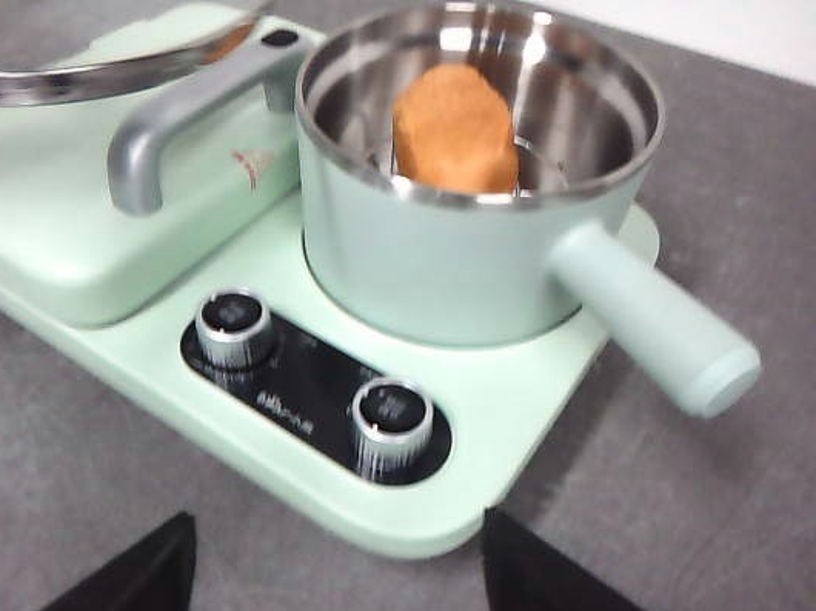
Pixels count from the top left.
[request] Would the tool's pointing direction hit within 20 mm of the knob at (390, 408)? Return a boolean.
[reply] False
[request] Is the orange-brown potato higher or lower than the gripper's aim point in the wrist camera, and by what distance, in mm? No need to be exact. Answer in a sentence.
[reply] The up/down offset of the orange-brown potato from the tool axis, in the tool frame, is 56 mm up.
[request] Estimate the left/right move needed to align the gripper with the orange-brown potato. [mm] No need to be exact. Answer in a sentence.
[reply] Compared with the fingertips, the orange-brown potato sits off to the side by 49 mm to the right.
[request] Tell me the along-axis distance from the gripper's tips to the knob at (390, 408). [mm] No need to be exact. Answer in a sentence.
[reply] The along-axis distance from the fingertips to the knob at (390, 408) works out to 148 mm.
